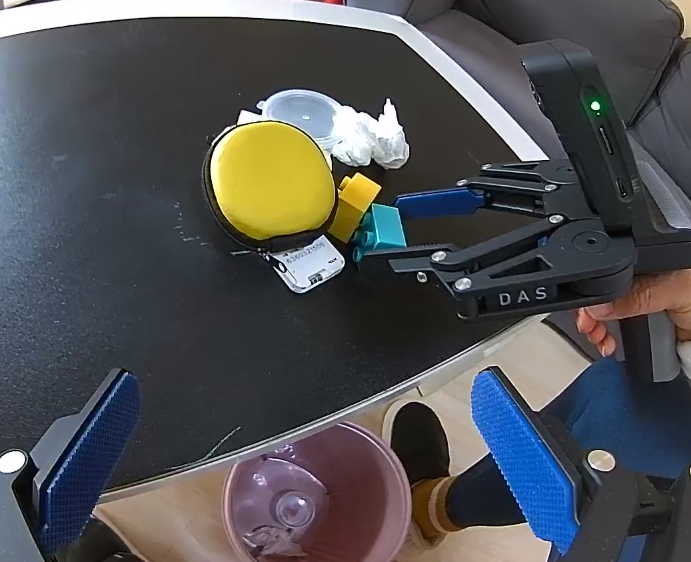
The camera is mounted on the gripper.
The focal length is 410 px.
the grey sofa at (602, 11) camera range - 77.5 centimetres
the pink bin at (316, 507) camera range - 55.4 centimetres
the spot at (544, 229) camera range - 17.5 centimetres
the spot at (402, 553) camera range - 53.8 centimetres
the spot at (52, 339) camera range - 16.0 centimetres
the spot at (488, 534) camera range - 62.4 centimetres
